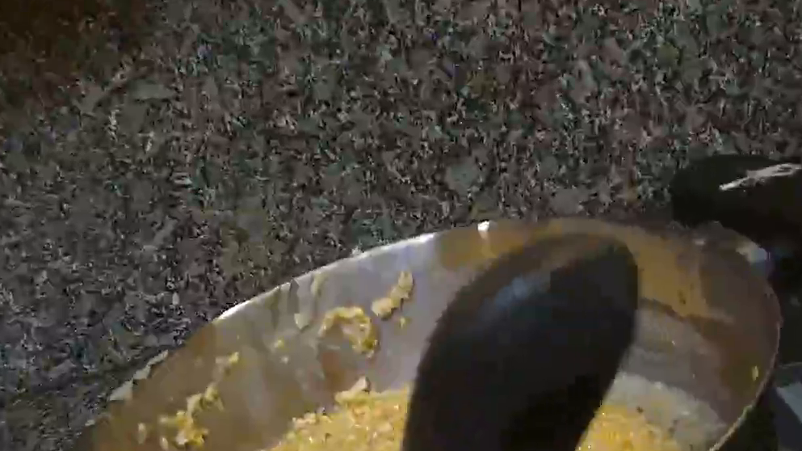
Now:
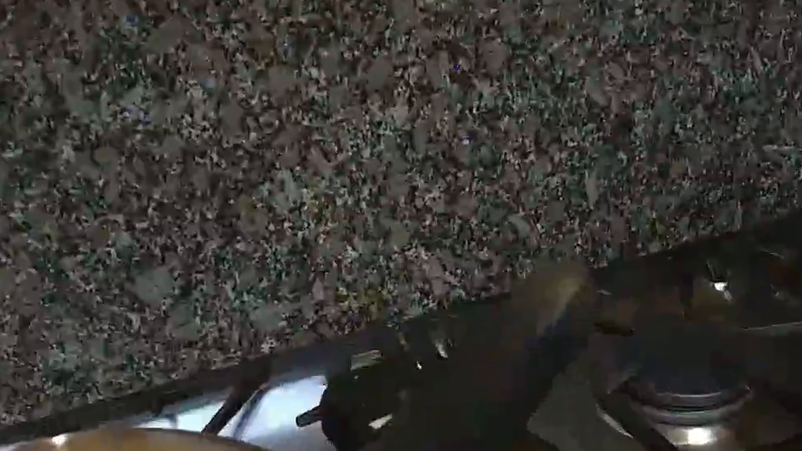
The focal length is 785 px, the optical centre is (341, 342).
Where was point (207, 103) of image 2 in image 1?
[509, 2]
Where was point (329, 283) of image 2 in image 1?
[624, 167]
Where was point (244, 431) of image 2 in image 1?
hidden
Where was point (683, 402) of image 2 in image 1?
out of view
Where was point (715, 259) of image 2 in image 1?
out of view
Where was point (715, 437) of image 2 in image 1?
out of view
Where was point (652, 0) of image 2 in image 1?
out of view
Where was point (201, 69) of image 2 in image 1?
out of view
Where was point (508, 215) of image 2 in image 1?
out of view
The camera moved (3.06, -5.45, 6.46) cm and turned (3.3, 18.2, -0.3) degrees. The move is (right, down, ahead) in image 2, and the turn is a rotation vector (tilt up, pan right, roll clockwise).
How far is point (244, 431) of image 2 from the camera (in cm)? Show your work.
Same point in image 1: hidden, so can't triangulate
Estimated depth ≈ 44.0 cm
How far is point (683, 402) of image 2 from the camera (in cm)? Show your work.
Same point in image 1: out of view, so can't triangulate
Estimated depth ≈ 40.2 cm
